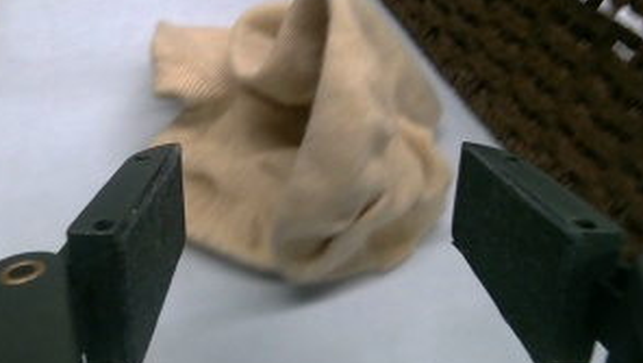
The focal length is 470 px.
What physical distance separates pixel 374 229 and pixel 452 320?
0.122 ft

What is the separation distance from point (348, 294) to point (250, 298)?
1.20 inches

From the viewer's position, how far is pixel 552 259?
0.075 m

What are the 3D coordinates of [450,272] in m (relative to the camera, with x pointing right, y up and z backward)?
(0.042, -0.030, -0.163)

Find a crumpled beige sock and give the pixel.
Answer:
(311, 140)

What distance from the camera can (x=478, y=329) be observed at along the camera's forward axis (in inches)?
5.98

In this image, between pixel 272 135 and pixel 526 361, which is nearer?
pixel 526 361

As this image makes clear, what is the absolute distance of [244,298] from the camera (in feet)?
0.475

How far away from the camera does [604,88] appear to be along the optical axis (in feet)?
0.516

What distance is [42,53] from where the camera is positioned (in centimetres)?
19.5

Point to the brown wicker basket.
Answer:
[561,74]

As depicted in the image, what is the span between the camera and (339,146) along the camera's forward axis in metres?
0.128

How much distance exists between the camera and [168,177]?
0.282 ft

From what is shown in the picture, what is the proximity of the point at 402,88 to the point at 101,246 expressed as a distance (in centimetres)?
14.2

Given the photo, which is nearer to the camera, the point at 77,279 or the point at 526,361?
the point at 77,279

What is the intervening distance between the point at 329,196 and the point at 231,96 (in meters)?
0.071

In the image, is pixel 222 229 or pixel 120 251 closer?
pixel 120 251

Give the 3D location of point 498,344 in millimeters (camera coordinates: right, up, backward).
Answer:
(52, -48, -150)

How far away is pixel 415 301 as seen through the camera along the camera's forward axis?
0.154 m
